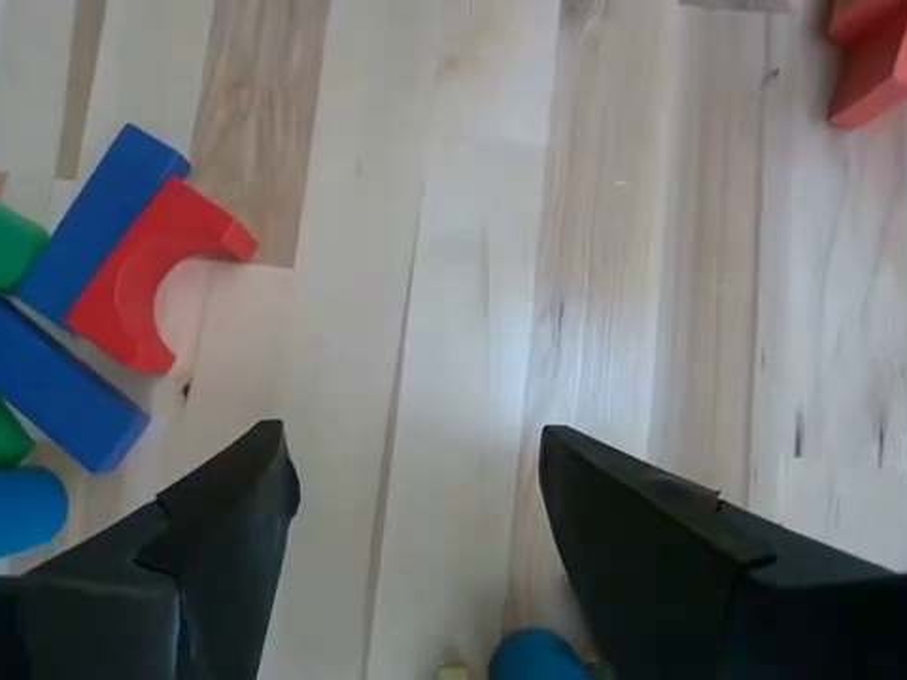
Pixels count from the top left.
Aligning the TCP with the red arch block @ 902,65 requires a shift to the right.
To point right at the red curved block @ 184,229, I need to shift 70mm left and 20mm up.
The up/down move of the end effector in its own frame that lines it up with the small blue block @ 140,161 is 40mm up.
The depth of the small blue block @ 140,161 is 219mm.
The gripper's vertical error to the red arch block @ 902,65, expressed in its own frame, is 71mm up.
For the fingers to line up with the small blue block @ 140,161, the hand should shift 91mm left.
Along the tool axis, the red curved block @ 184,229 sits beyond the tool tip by 107mm.
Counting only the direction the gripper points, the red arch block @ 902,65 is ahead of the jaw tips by 114mm.
